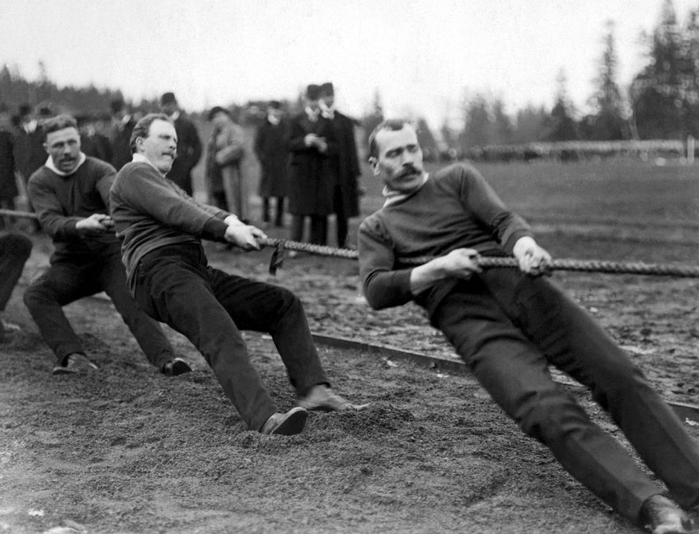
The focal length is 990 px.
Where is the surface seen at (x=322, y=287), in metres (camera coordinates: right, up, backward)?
(-0.28, -0.21, -10.54)

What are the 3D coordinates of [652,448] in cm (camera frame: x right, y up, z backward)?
(118, -71, -386)

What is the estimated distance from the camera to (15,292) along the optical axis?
10445mm

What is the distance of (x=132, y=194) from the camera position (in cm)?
558

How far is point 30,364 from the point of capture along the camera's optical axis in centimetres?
713

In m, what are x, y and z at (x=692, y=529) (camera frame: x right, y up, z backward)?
(1.27, -0.97, -3.67)

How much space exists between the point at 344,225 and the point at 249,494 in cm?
870

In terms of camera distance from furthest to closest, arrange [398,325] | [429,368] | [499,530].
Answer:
1. [398,325]
2. [429,368]
3. [499,530]

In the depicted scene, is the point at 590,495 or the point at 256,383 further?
the point at 256,383

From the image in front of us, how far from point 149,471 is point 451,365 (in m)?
2.59

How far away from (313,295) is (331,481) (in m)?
5.75

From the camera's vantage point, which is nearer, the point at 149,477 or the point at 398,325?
the point at 149,477

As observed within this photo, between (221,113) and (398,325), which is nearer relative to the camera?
(398,325)

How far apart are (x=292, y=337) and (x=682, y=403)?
224cm

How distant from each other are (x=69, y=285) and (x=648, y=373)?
4050mm

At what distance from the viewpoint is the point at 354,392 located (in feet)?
19.8

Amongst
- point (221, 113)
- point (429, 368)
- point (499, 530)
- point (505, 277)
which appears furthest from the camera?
point (221, 113)

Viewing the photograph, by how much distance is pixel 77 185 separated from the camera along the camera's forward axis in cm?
719

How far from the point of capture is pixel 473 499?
13.5ft

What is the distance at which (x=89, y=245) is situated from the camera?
699 cm

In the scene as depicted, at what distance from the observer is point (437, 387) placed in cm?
616

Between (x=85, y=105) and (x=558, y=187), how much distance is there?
15.2m

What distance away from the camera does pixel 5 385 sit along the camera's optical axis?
6.48 metres
